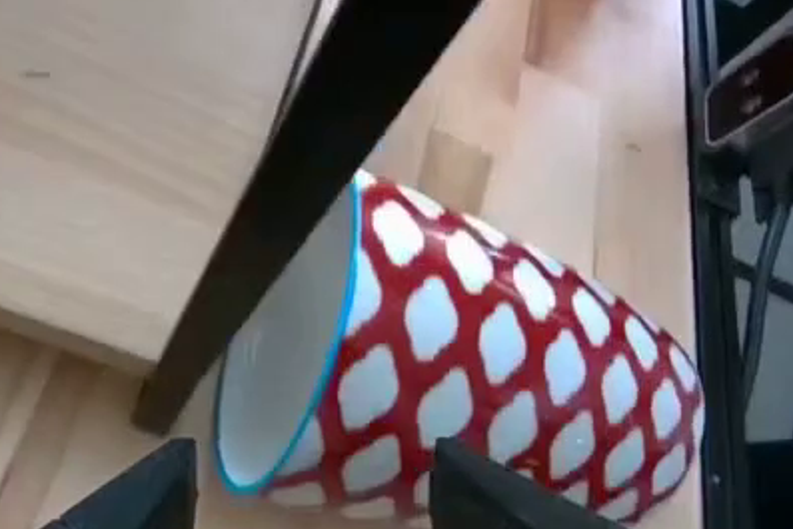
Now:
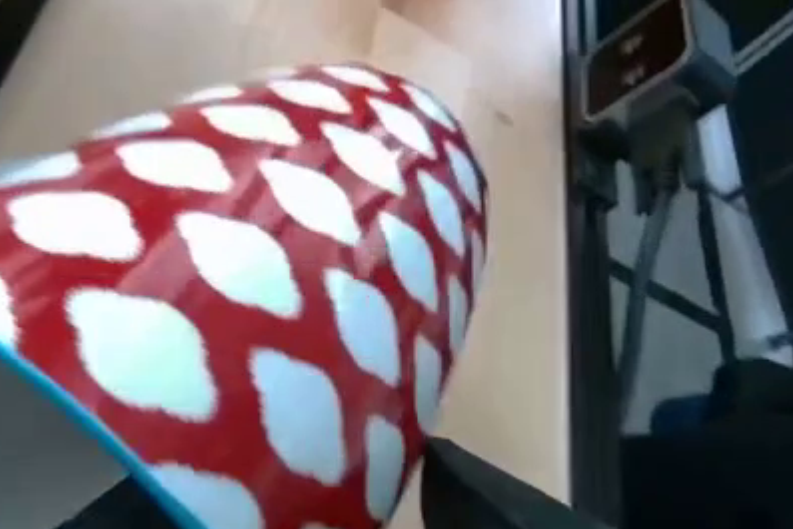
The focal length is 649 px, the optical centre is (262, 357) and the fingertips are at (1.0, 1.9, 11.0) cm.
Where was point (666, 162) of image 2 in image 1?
[784, 179]
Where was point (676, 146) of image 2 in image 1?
out of view
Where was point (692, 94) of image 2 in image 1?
out of view
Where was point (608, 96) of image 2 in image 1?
[728, 124]
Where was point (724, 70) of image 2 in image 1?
out of view
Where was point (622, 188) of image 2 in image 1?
[744, 199]
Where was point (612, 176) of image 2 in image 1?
[735, 189]
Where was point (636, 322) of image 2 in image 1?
[757, 315]
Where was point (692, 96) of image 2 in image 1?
out of view
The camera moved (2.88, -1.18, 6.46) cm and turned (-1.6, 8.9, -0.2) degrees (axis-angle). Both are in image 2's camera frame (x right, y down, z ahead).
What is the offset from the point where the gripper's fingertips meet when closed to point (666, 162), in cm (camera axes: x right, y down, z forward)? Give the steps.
In image 1: (784, 179)
Lens distortion: small, but the shift is too small to rely on once the turn is undone
Depth ≈ 23.3 cm
Right of the camera ≈ 14.7 cm
Down from the camera ≈ -7.1 cm
From the fingertips = (right, down, depth) - fingertips = (14.7, -7.1, 23.3) - (1.0, 1.9, 11.0) = (13.7, -9.0, 12.3) cm
If I closed now, would that point be between the fingertips? no
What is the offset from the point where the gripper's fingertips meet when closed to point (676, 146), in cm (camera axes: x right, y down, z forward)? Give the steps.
In image 1: out of view, so can't triangulate
Depth ≈ 23.1 cm
Right of the camera ≈ 14.9 cm
Down from the camera ≈ -7.6 cm
From the fingertips = (right, down, depth) - fingertips = (14.9, -7.6, 23.1) - (1.0, 1.9, 11.0) = (13.9, -9.5, 12.1) cm
If I closed now, would that point be between the fingertips? no
